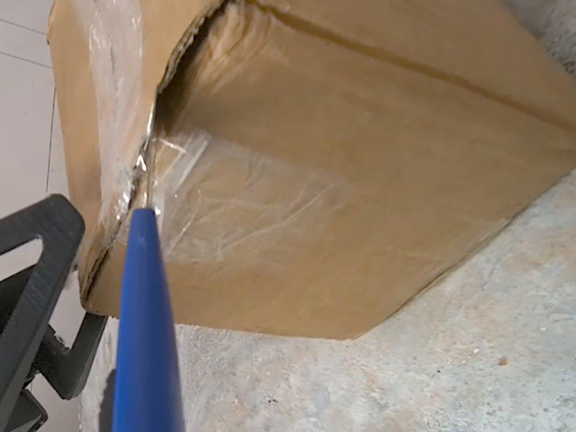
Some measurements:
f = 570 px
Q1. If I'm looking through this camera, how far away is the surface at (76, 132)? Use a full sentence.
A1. As far as I can tell, the surface at (76, 132) is 241 mm from the camera.

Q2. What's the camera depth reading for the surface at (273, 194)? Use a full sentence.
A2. The surface at (273, 194) lies at roughly 200 mm from the camera.

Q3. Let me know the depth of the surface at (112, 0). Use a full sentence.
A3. The distance between the camera and the surface at (112, 0) comes out to 202 mm.

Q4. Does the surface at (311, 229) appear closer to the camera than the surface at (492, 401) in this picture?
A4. Yes.

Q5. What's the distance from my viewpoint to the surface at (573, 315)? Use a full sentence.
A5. The camera is separated from the surface at (573, 315) by 244 mm.

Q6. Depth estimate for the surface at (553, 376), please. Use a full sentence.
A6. Looking through the camera, the surface at (553, 376) is about 243 mm away.

